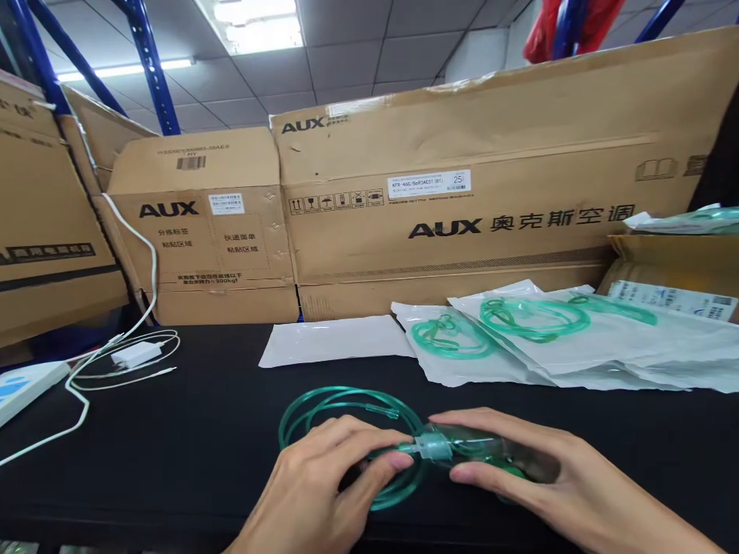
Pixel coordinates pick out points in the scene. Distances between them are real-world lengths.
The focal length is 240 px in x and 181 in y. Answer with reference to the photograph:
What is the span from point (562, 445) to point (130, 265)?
2.395ft

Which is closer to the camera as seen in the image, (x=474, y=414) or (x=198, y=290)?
(x=474, y=414)

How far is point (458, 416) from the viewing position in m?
0.213

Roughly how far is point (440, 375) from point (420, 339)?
10.5 cm

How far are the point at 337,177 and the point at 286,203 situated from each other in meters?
0.115

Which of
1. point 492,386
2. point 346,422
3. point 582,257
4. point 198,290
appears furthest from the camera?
point 582,257

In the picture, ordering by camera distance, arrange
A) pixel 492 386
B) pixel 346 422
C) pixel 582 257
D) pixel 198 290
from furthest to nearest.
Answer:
pixel 582 257
pixel 198 290
pixel 492 386
pixel 346 422

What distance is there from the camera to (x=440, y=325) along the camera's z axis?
48.4 cm

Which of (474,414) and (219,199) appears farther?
(219,199)

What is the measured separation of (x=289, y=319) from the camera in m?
0.528

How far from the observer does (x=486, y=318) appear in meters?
0.477

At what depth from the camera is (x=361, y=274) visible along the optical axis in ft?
1.585

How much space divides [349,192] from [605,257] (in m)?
0.537

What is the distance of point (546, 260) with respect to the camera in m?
0.546

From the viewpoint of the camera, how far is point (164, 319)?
0.498 meters

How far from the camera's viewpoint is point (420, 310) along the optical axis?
1.751ft

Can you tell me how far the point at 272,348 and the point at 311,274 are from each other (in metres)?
0.207

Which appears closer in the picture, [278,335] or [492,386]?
[492,386]

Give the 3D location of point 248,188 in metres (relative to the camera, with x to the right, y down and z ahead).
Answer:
(-0.232, -0.225, 0.434)

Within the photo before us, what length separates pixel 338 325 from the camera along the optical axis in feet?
1.598

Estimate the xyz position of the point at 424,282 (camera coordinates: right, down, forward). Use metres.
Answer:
(0.112, 0.015, 0.539)

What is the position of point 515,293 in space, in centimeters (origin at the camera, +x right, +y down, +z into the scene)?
(27.7, 4.2, 52.7)

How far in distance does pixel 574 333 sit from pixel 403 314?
241 mm
